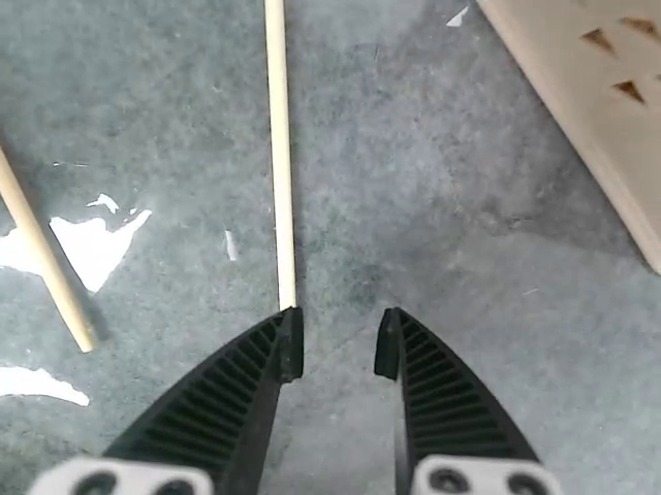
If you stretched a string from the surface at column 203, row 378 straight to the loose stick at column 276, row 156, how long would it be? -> 3.1 inches
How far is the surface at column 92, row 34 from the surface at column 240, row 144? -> 2.1 inches
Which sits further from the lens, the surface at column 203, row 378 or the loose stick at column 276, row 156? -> the loose stick at column 276, row 156
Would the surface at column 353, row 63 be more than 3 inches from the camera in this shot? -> yes
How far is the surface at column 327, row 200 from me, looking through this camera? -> 6.2 inches
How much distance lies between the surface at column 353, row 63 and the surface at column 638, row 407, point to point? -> 6.7 inches
